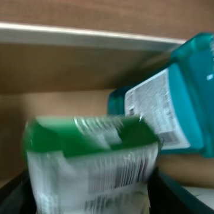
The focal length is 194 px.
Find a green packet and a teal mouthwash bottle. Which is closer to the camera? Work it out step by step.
Green packet: at (91, 160), depth ≈ 6.7 cm
Teal mouthwash bottle: at (189, 107), depth ≈ 12.1 cm
Compare the depths: 6.7 < 12.1
Closer: green packet
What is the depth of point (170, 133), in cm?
13.5
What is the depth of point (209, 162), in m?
0.15
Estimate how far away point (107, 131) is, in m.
0.08
